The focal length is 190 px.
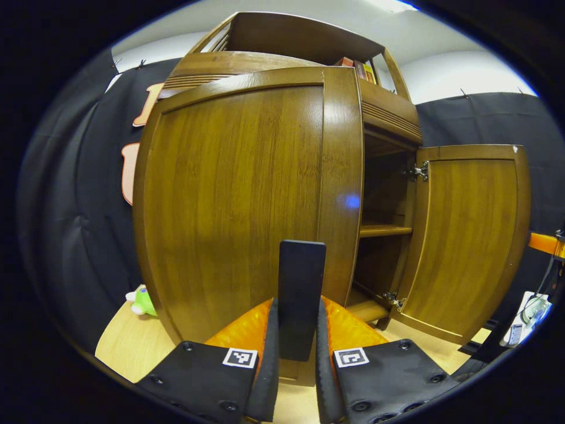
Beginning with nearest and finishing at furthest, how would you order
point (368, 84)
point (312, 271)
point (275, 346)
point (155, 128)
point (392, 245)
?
point (275, 346) < point (312, 271) < point (155, 128) < point (368, 84) < point (392, 245)

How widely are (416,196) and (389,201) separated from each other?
0.097m

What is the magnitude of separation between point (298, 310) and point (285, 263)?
0.040m

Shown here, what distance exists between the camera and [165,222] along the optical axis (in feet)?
0.672

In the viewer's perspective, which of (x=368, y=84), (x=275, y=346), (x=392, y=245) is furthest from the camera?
(x=392, y=245)

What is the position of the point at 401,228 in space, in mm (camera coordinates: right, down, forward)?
(255, 41, 345)

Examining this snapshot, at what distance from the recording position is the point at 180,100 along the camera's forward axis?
181mm

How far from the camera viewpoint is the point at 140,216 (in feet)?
0.679

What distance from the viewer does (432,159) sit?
0.965 ft

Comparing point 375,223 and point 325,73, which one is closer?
point 325,73

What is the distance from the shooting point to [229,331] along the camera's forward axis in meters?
0.085

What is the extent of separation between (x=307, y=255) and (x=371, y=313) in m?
0.464

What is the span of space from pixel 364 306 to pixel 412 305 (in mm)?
148

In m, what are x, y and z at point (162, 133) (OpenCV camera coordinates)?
(-0.165, -0.120, 0.196)

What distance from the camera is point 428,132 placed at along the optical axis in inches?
12.32

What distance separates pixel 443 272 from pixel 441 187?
0.204m

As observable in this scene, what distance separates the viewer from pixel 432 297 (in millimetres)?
285

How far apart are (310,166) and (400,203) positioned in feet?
1.182

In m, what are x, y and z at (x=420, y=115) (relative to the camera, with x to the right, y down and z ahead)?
(0.343, -0.283, 0.319)

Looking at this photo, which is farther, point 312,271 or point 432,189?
point 432,189

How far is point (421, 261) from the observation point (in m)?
0.324

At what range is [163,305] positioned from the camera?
8.77 inches

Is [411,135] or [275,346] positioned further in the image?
[411,135]
